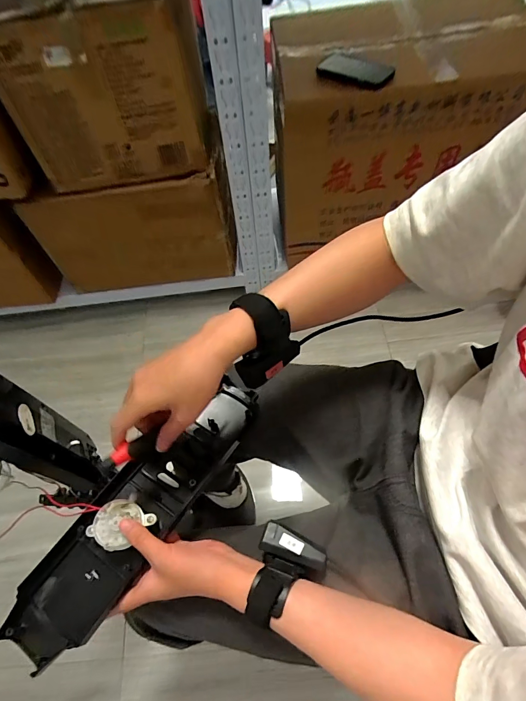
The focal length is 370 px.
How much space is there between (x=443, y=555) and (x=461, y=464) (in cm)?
9.5

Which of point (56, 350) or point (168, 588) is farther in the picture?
point (56, 350)

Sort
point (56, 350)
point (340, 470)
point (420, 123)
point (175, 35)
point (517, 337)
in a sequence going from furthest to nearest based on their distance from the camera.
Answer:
point (56, 350) > point (420, 123) > point (175, 35) > point (340, 470) > point (517, 337)

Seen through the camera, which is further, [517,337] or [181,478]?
[181,478]

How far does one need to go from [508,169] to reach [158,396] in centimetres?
32.2

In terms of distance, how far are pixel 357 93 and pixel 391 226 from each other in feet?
1.96

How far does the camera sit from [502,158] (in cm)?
29.3

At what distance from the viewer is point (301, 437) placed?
0.47m

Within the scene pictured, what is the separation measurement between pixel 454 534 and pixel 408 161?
0.90m

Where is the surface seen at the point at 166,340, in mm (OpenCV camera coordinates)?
(-312, -18, 1210)

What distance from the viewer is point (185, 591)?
1.082 ft

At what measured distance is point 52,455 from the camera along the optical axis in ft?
1.34

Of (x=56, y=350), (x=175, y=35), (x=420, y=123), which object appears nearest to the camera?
(x=175, y=35)

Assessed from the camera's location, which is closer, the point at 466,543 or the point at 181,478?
the point at 466,543

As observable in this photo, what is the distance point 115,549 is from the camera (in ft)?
1.17

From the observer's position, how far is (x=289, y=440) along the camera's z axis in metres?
0.47

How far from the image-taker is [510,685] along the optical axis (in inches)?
8.32

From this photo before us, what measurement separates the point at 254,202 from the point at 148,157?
26.4 cm

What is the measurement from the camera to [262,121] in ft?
2.91

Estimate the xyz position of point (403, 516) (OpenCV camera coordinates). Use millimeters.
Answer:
(145, 173, 357)

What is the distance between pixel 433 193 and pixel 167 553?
0.41 m

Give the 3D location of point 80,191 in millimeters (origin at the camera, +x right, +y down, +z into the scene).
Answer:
(-446, -371, 977)

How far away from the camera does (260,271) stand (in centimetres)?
121.4
